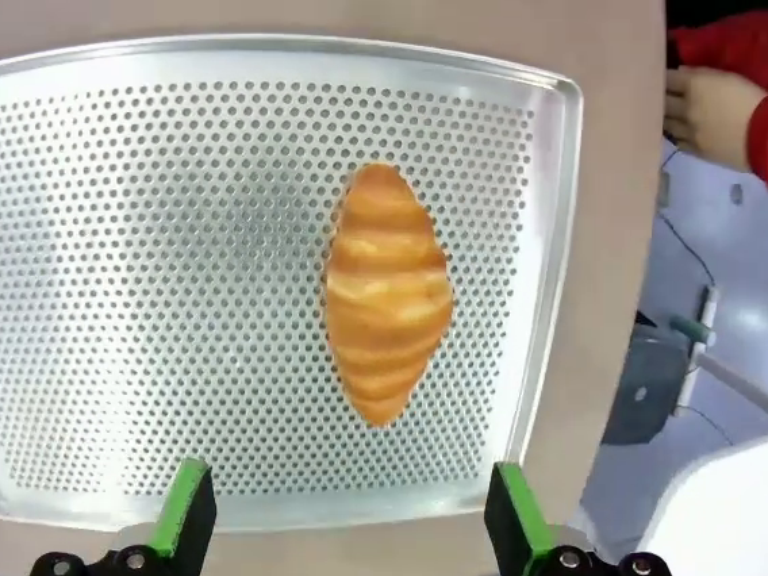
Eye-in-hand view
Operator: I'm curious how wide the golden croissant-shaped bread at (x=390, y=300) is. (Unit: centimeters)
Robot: roughly 6.5 centimeters
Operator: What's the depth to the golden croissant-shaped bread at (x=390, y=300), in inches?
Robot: roughly 9.3 inches
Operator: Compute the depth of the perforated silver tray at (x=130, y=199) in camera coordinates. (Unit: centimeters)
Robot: roughly 24.0 centimeters
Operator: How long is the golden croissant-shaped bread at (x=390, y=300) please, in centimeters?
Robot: roughly 14.1 centimeters
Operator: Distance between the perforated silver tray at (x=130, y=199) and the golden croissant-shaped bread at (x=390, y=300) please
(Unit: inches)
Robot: roughly 5.9 inches
